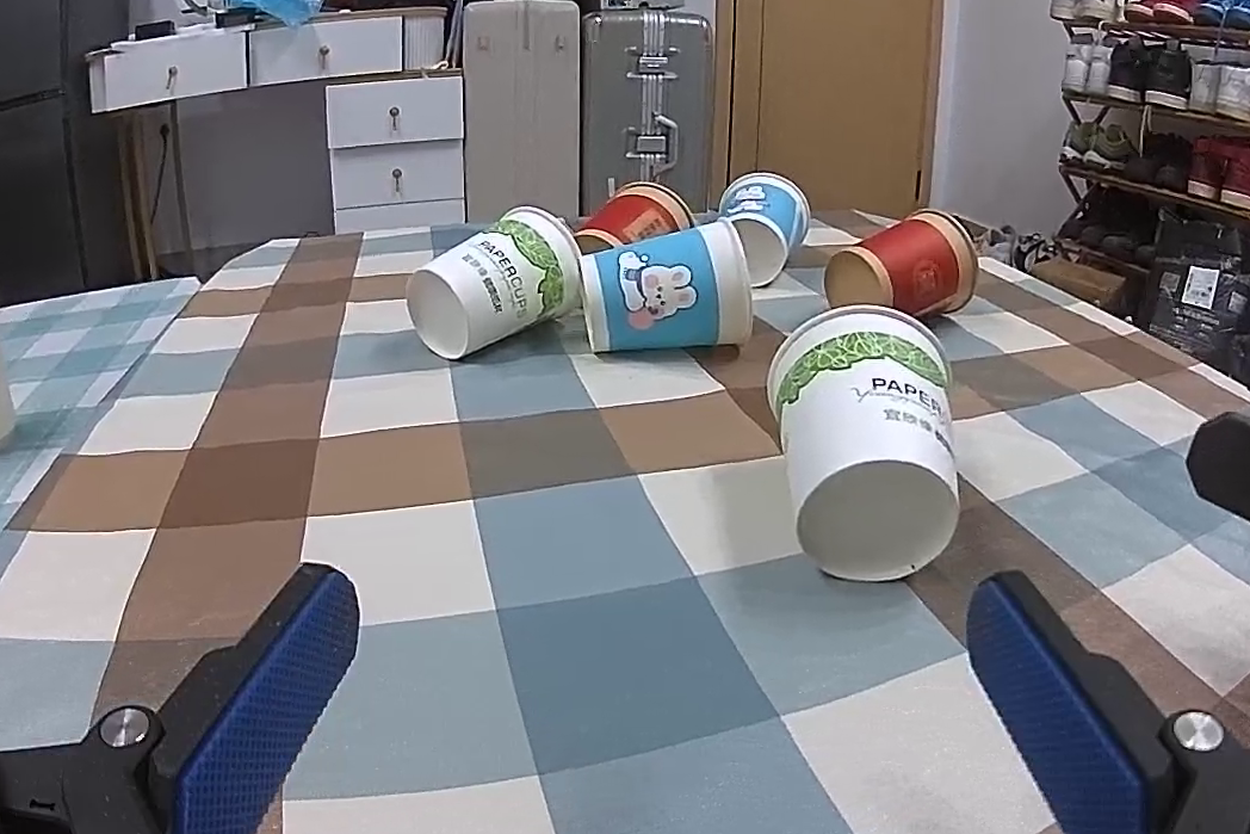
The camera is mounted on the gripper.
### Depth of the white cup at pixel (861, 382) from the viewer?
0.24 m

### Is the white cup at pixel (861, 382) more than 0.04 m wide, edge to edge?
Yep

